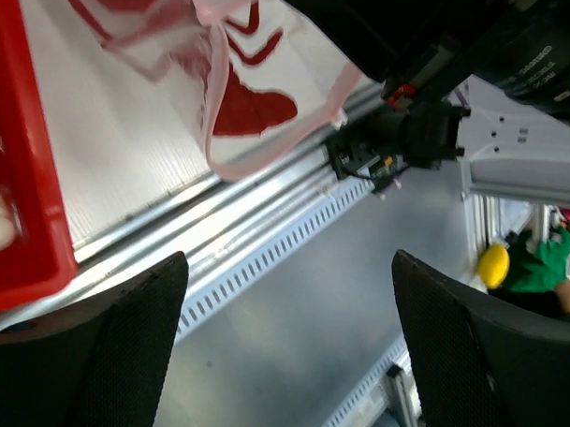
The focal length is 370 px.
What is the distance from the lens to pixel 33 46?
11.61 inches

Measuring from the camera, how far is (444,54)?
15.4cm

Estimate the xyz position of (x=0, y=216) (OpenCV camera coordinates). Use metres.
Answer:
(-0.202, 0.002, 0.262)

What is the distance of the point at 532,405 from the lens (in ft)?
0.21

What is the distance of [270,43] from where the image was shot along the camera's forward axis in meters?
0.43

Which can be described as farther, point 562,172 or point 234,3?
point 562,172

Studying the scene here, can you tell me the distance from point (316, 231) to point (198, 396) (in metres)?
0.27

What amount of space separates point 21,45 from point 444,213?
0.73m

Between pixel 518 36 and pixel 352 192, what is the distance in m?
0.42

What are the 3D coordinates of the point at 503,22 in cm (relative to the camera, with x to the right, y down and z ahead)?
(8.0, -7.0, 13.1)

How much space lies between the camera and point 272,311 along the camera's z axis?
0.51 m

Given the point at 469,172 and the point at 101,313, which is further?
the point at 469,172

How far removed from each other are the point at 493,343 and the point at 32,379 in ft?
0.28

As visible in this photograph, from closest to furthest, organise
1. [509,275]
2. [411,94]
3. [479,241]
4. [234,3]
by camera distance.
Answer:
[234,3] < [411,94] < [479,241] < [509,275]

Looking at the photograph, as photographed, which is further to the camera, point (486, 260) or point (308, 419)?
point (486, 260)

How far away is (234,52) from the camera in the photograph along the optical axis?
0.41 meters

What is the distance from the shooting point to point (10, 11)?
0.22 metres

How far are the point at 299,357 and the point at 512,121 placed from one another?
0.43 metres

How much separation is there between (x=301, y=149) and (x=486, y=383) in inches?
16.98

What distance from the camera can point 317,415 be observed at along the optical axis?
61.1cm

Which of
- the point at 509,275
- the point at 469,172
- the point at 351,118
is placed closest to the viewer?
the point at 351,118

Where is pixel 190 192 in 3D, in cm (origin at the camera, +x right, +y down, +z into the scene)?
(-10.3, -2.3, 40.1)

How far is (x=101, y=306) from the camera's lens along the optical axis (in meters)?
0.09
